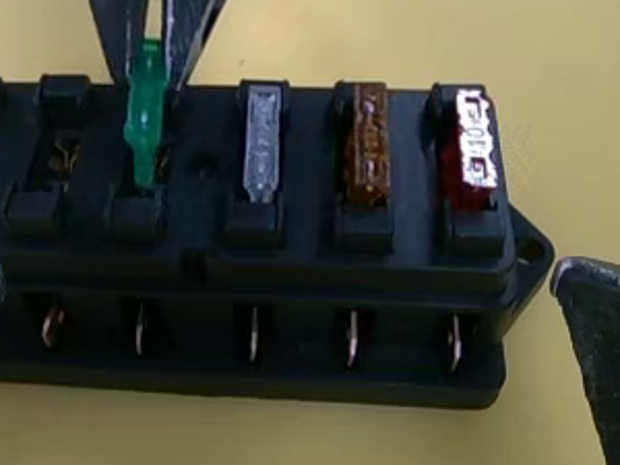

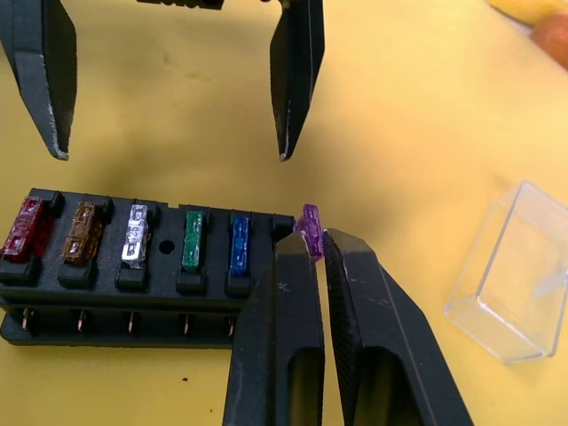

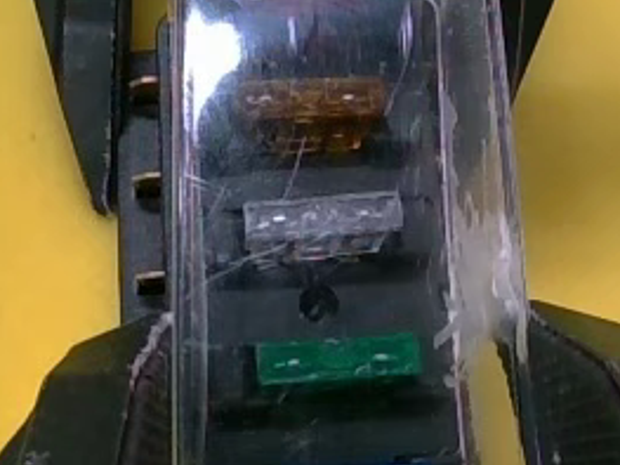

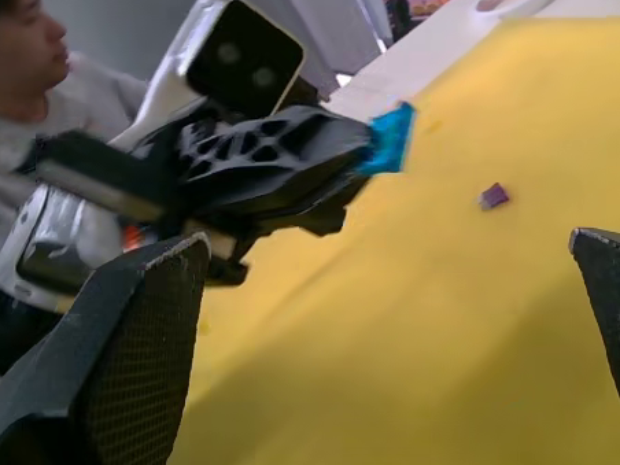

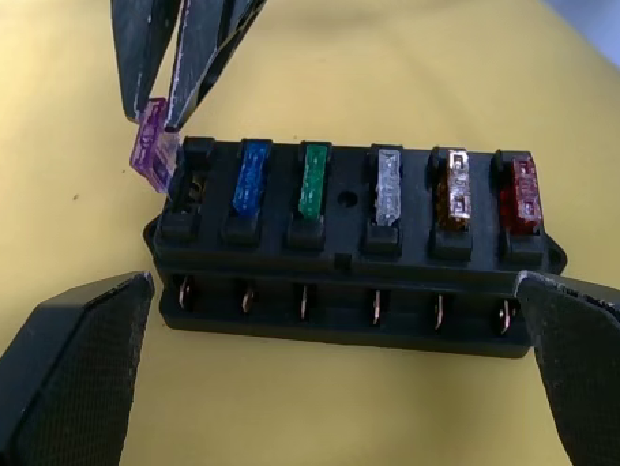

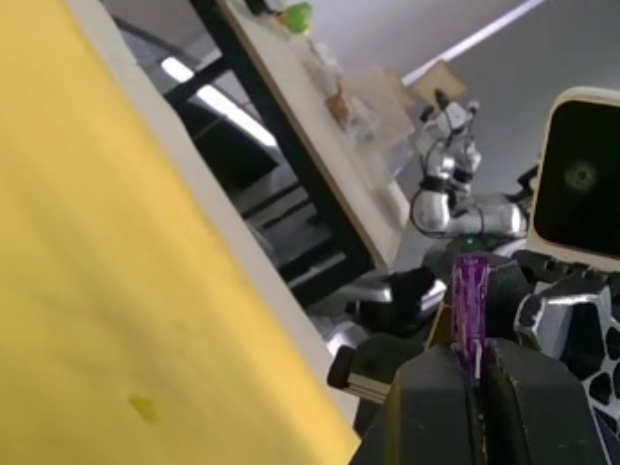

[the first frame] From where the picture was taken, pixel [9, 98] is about 5.3 inches away.
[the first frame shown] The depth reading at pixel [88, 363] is 5.1 inches.
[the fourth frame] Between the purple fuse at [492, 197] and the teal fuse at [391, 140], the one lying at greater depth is the purple fuse.
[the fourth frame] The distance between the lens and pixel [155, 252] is 3.3 inches.
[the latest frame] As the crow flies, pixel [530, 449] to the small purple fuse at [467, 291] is 1.3 inches.
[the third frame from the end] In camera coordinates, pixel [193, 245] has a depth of 3.9 inches.
